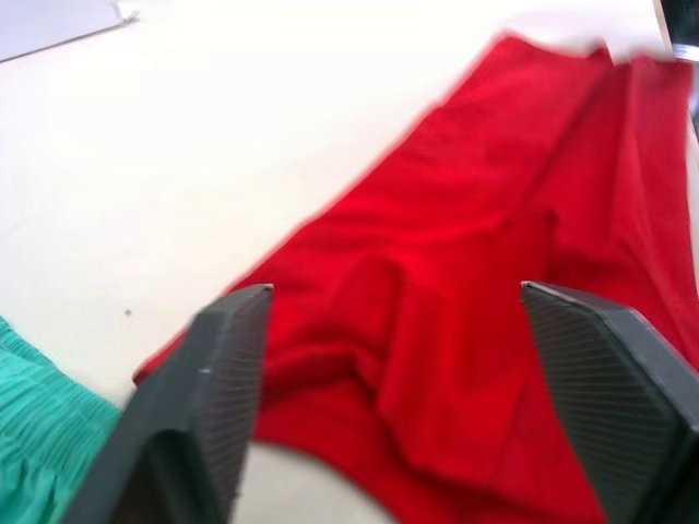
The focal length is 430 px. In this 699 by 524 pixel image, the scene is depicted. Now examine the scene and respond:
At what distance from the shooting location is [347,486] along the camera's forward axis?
0.451ft

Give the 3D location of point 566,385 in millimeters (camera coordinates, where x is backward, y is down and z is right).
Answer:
(-81, 24, 41)

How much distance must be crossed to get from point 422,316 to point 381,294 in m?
0.020

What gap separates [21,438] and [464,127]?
0.922ft

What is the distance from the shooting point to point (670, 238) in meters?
0.212

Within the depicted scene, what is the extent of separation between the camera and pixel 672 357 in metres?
0.065

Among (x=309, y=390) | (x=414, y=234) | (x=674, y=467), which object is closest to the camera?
(x=674, y=467)

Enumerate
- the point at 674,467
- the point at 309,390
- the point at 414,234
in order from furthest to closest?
the point at 414,234
the point at 309,390
the point at 674,467

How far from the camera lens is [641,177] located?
9.24 inches

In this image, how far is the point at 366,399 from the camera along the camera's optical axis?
0.158 meters

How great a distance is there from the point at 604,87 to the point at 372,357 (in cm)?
27.2

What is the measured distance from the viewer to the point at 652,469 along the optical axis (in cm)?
6.0

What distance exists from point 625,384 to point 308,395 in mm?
117

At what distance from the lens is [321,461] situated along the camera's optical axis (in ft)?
0.471

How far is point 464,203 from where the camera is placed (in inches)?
9.41

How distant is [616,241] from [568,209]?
0.034m

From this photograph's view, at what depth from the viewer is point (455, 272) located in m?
0.204

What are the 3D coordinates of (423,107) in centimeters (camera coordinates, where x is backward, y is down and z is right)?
(-32.8, -11.7, 5.6)

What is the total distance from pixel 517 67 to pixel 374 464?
1.077 feet

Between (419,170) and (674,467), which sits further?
(419,170)

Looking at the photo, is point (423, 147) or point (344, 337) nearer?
point (344, 337)

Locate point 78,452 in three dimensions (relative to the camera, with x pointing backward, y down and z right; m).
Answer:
(-0.129, 0.058, -0.082)
